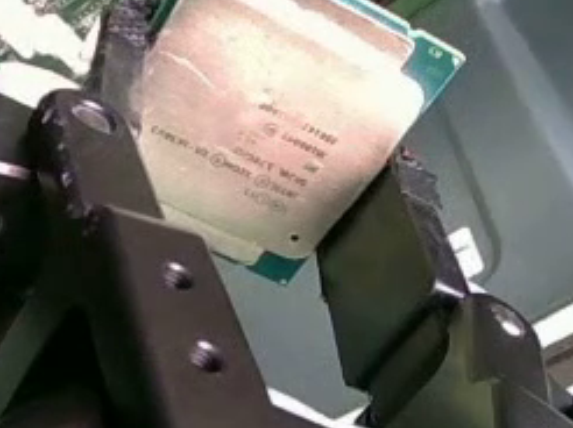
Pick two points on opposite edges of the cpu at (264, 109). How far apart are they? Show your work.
Actual span ≈ 4.3 cm
Edges: (151, 46), (378, 173)
Span in pixels = sqrt((378 - 151)^2 + (173 - 46)^2) = 260 px
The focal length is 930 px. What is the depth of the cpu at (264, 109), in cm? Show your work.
Depth = focal length * actual span / span in pixels = 930 * 4.3 / 260 = 15.4 cm
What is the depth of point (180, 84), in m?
0.15
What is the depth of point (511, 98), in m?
0.24
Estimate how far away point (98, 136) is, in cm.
11.6
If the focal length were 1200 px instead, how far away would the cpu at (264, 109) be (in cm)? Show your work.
Depth = focal length * actual span / span in pixels = 1200 * 4.3 / 260 = 19.8 cm
